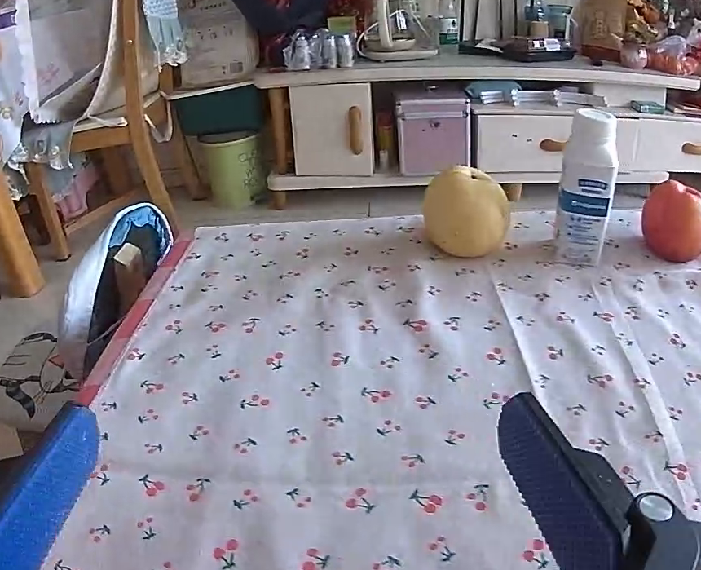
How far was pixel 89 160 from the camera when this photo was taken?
171.0 cm

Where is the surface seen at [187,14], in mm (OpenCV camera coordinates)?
(-520, -891, 1408)

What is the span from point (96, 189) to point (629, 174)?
1.962 m

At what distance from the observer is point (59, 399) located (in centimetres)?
56.6

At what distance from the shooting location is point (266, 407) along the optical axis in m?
0.312

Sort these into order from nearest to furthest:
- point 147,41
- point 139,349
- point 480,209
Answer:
1. point 139,349
2. point 480,209
3. point 147,41

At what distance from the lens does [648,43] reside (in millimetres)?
1291

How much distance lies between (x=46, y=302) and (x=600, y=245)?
4.532 feet

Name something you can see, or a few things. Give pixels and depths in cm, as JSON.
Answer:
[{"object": "TV cabinet", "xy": [485, 122], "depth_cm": 138.1}, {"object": "green waste bin", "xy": [234, 167], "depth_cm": 156.5}, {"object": "cherry-print tablecloth", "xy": [346, 383], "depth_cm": 32.7}]

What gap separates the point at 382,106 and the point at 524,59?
1.549ft

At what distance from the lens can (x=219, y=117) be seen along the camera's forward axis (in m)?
1.505

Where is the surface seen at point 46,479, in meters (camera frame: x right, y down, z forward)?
(-0.057, 0.038, 0.078)

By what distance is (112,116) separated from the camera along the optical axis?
123.1cm

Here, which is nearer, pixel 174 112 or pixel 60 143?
pixel 60 143

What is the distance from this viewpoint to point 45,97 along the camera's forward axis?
1074 mm

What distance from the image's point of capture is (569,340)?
344mm

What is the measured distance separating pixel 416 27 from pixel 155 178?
3.018 ft

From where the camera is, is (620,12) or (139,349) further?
(620,12)
